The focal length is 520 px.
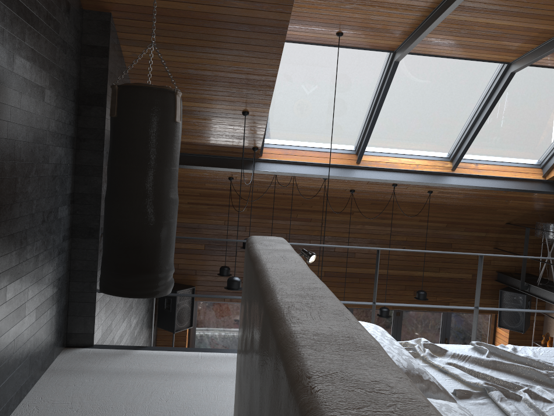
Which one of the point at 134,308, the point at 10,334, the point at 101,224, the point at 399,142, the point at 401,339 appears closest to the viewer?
the point at 10,334

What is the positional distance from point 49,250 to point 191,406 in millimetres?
1408

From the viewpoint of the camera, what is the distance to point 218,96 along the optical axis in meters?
5.15

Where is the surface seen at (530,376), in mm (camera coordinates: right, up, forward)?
(1158, -767, 2373)

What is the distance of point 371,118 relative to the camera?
6.26 m

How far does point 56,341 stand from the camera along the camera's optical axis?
3.82 metres

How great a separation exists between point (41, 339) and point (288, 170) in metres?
3.88

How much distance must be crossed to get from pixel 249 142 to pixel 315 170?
3.43 ft

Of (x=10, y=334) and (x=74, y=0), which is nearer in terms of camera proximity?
(x=10, y=334)

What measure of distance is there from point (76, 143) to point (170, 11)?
125 centimetres

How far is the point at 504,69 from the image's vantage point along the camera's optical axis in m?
5.72

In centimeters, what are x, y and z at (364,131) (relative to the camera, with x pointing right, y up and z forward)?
(110, 96, 647)

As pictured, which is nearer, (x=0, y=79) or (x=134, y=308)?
(x=0, y=79)

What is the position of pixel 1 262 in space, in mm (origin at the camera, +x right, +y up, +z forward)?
(-1424, -283, 2672)

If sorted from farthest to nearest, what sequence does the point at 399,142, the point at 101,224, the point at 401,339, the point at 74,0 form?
the point at 401,339
the point at 399,142
the point at 101,224
the point at 74,0

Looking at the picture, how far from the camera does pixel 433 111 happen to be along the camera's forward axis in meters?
6.35

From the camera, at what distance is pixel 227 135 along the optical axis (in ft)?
19.6

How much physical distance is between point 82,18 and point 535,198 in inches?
265

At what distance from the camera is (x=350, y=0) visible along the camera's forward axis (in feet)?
14.4

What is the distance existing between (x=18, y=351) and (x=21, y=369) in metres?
0.15

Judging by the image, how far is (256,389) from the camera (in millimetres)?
1629

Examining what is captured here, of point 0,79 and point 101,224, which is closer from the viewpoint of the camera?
point 0,79

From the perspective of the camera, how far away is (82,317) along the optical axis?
13.5ft
